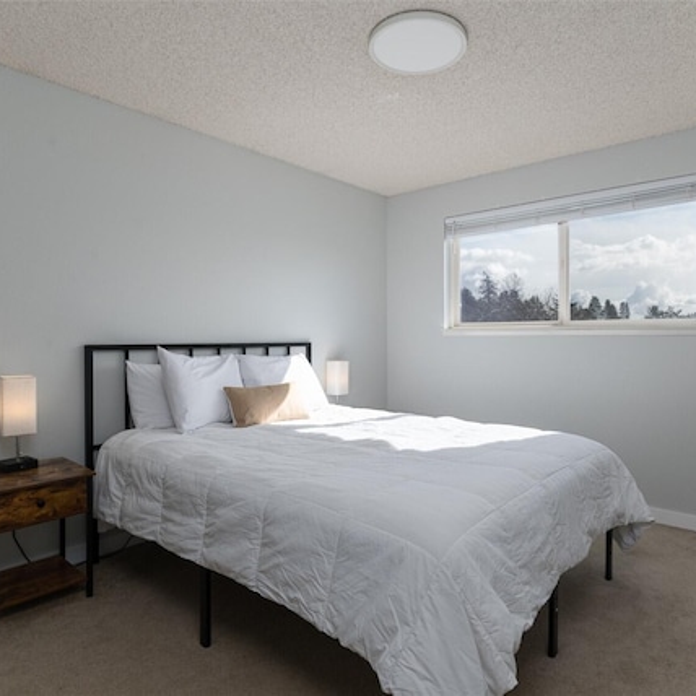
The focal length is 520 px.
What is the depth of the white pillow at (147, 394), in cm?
287.3
